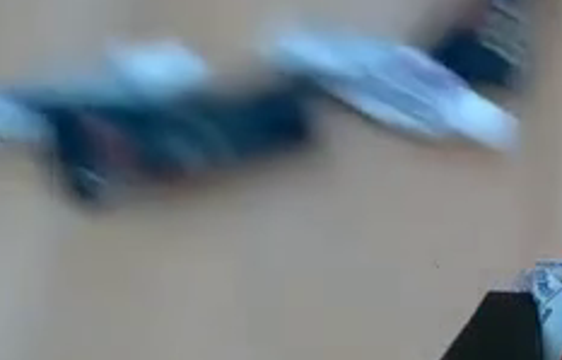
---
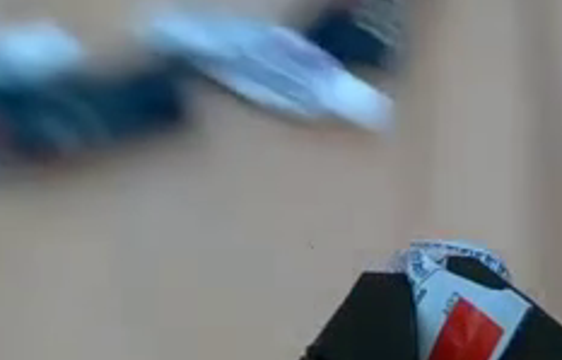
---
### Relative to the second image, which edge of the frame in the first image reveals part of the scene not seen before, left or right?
left

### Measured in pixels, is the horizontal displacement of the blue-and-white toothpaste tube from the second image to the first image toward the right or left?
right

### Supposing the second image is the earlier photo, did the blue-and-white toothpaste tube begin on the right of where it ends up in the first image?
no

